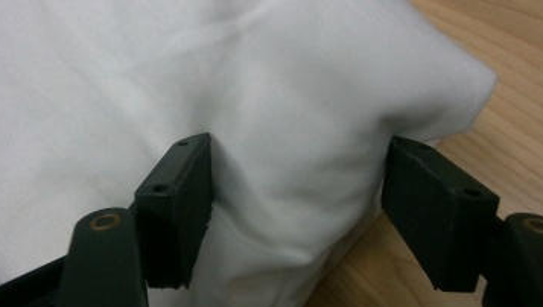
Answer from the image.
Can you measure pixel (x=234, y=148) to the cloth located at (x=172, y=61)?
4.4 cm.
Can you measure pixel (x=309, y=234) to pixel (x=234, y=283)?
2.5 cm.
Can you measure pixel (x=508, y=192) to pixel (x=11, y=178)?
18.1 cm.
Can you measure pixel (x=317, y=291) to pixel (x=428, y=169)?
7.9 cm.
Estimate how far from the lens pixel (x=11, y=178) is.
11.7 cm.
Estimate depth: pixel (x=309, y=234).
9.2 cm.
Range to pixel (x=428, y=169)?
7.9 cm.
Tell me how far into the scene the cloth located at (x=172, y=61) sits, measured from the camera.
11.6 cm.
